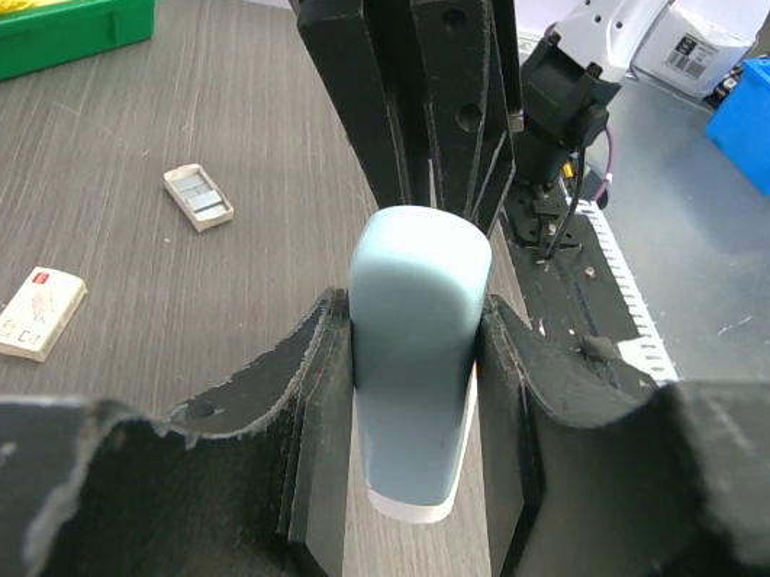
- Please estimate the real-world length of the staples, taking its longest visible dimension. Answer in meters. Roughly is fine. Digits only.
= 0.06
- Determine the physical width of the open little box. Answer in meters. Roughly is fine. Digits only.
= 0.03
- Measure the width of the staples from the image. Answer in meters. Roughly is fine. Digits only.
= 0.03
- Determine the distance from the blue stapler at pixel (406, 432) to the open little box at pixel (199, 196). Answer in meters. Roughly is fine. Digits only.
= 0.36
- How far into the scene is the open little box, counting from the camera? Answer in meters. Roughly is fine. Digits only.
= 0.45
